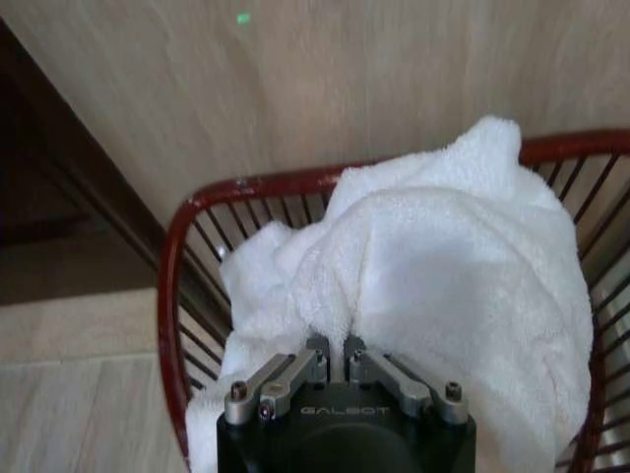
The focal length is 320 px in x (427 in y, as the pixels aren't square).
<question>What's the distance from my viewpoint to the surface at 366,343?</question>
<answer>20.3 cm</answer>
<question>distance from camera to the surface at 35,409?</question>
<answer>67.6 cm</answer>
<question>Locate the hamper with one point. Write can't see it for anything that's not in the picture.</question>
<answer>177,256</answer>
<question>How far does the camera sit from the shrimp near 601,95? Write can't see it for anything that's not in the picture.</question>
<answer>can't see it</answer>
